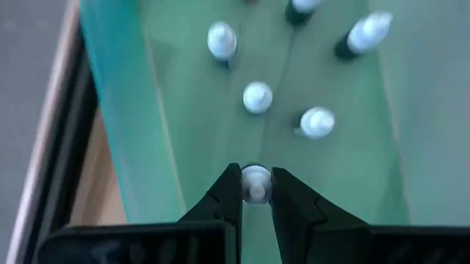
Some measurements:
Input: Sorting the small white-capped bottle at (364,37) and the white bottle cap at (317,120) by pixel row counted from the top, largest first, which ends up first in the list: the small white-capped bottle at (364,37) or the white bottle cap at (317,120)? Answer in JSON.
Output: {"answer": "the white bottle cap"}
Input: In a top-bottom mirrored copy of this photo, which side shows the white bottle cap at (317,120), right or left? Answer in JSON.
Output: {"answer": "right"}
Input: Which half of the frame is the better place to drop a tool that must not touch the small white-capped bottle at (364,37), right or left? Answer in JSON.
Output: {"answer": "left"}
